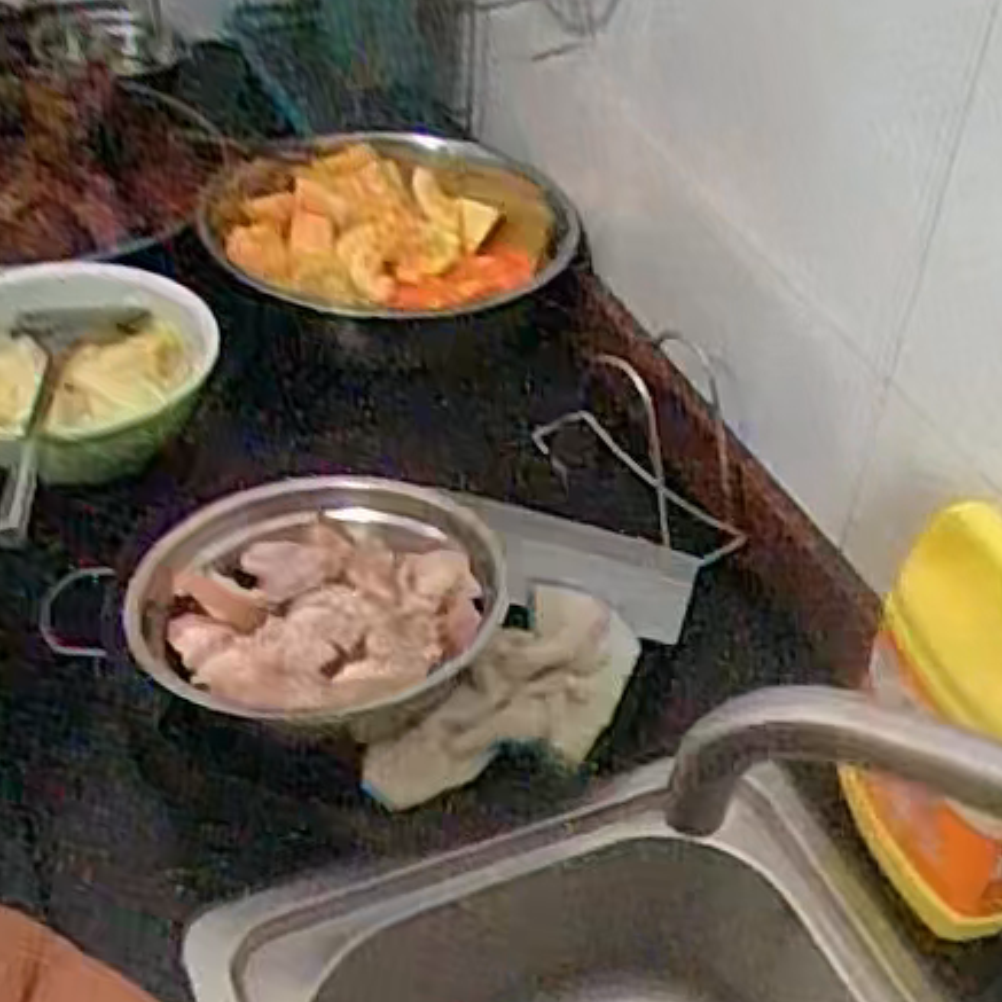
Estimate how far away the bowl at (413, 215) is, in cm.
114.2
